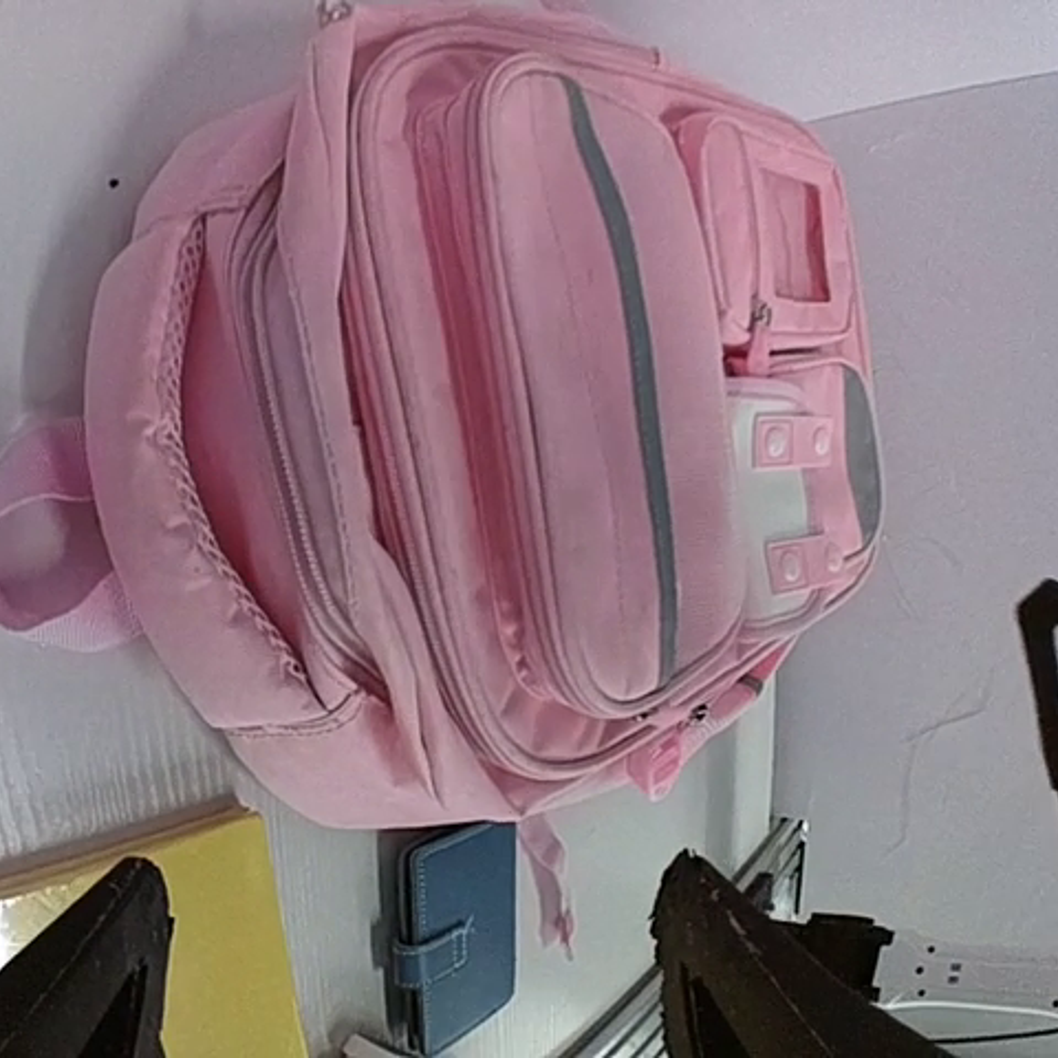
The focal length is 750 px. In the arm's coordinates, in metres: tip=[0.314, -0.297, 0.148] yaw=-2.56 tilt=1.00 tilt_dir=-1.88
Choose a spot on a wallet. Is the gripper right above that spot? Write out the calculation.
Wallet: at (452, 937)
Where the gripper would land: (31, 740)
Error right in the picture: about 0.159 m
Error up in the picture: about -0.102 m
Picture right, in the arm's axes = (cos(yaw), sin(yaw)) = (cos(-2.56), sin(-2.56)) = (-0.836, -0.549)
Picture up, in the arm's axes = (-sin(yaw), cos(yaw)) = (0.549, -0.836)
Move = error right * picture right + error up * picture up = 0.159 * (-0.836, -0.549) + (-0.102) * (0.549, -0.836) = (-0.189, -0.002) m
Target = tip + move = (0.314, -0.297) + (-0.189, -0.002) = (0.125, -0.299) m
Length of the move = sqrt((-0.189)^2 + (-0.002)^2) = 0.189 m
Lined up (within 0.02 m)? 0.189 >= 0.02, so no
